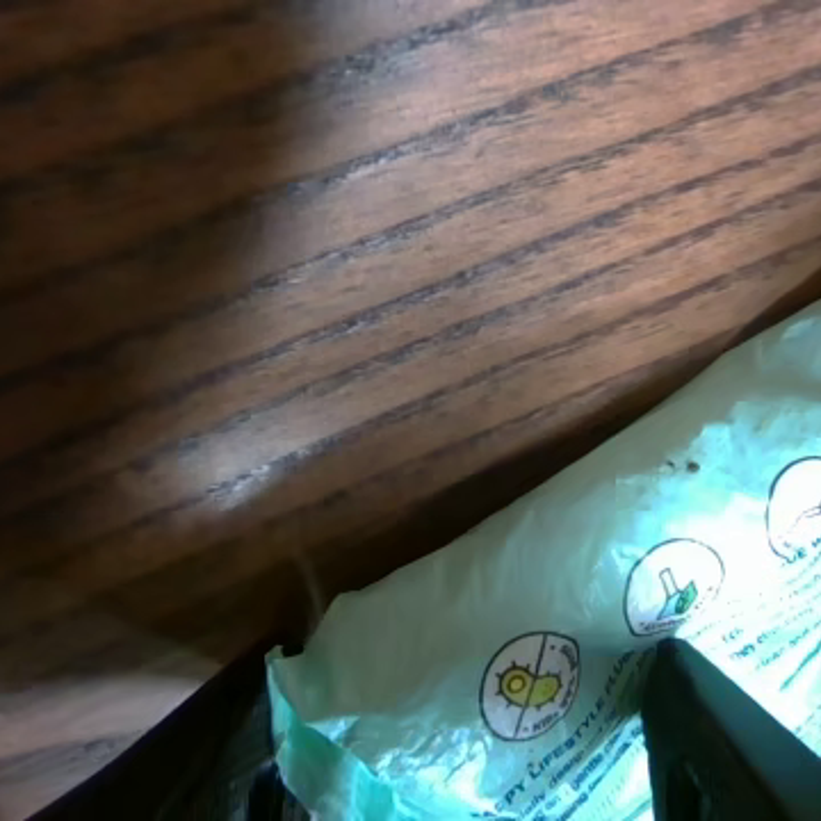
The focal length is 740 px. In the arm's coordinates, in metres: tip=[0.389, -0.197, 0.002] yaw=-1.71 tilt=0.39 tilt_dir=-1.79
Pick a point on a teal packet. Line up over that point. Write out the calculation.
Teal packet: pixel (457, 692)
Where the gripper would land: (465, 674)
Gap right in the image ≈ -0.006 m
Gap up in the image ≈ 0.011 m, ignoring height (the point only appears below the landing spot because of the viewpoint)
Image right, in the arm's axes = (cos(yaw), sin(yaw)) = (cos(-1.71), sin(-1.71)) = (-0.139, -0.990)
Image up, in the arm's axes = (-sin(yaw), cos(yaw)) = (0.990, -0.139)
Move = gap right × image right + gap up × image up = -0.006 × (-0.139, -0.990) + 0.011 × (0.990, -0.139) = (0.012, 0.004) m
New position = tip + move = (0.389, -0.197) + (0.012, 0.004) = (0.401, -0.193) m
Length of the move = √(0.012² + 0.004²) = 0.013 m
Lined up already (within 0.02 m)? 0.013 < 0.02, so yes
